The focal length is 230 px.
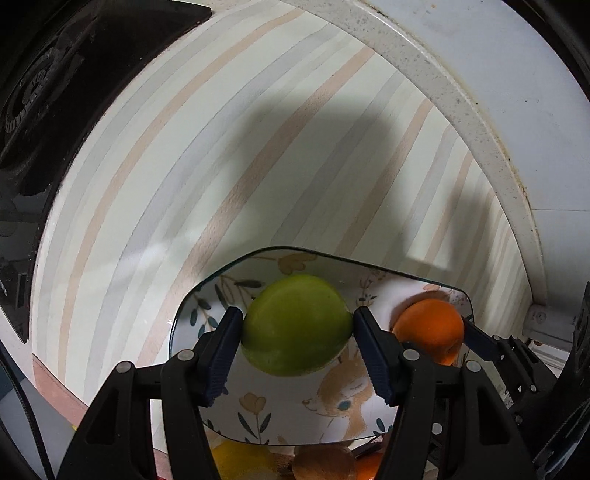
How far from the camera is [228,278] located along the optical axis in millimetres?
119

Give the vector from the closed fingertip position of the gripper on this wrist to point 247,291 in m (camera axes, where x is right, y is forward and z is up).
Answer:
(-0.029, 0.001, 0.011)

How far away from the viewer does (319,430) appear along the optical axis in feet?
0.489

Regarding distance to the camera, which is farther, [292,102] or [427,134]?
[427,134]

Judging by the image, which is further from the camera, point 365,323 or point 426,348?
point 426,348

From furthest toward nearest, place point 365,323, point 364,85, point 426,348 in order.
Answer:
point 364,85, point 426,348, point 365,323

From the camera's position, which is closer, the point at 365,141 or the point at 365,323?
the point at 365,323

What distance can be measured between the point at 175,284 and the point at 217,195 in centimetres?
6.5

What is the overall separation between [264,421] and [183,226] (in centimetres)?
15.9

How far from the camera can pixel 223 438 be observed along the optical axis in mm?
149

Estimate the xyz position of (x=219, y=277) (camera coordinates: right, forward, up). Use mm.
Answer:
(-41, 115, -14)

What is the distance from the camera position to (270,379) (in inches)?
5.82

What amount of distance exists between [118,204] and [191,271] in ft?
0.240

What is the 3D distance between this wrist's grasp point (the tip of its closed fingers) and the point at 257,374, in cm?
6.3

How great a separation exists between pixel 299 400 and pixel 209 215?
155mm

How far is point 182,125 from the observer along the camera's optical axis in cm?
12.5

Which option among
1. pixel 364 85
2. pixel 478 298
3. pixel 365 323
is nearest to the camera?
pixel 365 323

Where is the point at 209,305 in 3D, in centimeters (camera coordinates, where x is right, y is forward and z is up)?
(-5.0, 12.2, -3.2)

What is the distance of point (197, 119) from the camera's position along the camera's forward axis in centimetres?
12.7

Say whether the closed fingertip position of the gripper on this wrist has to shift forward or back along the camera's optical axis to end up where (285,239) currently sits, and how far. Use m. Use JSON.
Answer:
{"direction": "forward", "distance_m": 0.019}

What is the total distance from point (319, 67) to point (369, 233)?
0.479 ft

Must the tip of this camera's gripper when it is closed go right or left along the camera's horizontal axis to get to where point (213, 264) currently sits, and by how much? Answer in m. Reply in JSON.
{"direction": "left", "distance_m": 0.053}

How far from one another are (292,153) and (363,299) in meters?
0.114

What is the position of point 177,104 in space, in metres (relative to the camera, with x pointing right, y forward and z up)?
(-0.086, 0.122, 0.106)

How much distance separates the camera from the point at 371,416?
0.551ft

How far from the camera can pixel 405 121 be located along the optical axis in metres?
0.164

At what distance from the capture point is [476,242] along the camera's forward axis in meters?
0.201
